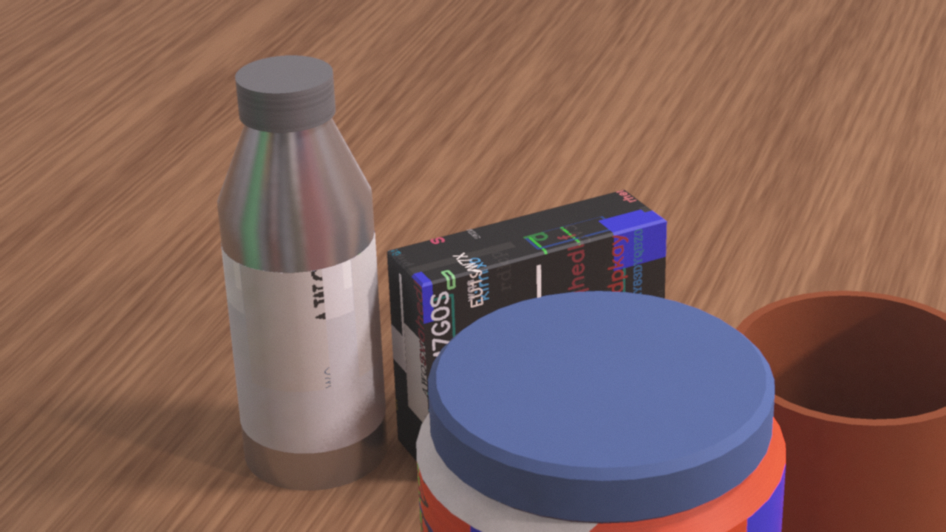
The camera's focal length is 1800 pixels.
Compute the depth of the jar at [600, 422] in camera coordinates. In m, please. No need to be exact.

0.40

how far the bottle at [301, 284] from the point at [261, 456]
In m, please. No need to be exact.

0.07

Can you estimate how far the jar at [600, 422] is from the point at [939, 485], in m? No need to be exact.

0.14

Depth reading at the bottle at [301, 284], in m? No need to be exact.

0.56

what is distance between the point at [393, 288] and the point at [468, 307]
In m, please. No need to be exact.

0.03

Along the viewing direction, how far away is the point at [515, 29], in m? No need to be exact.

0.96

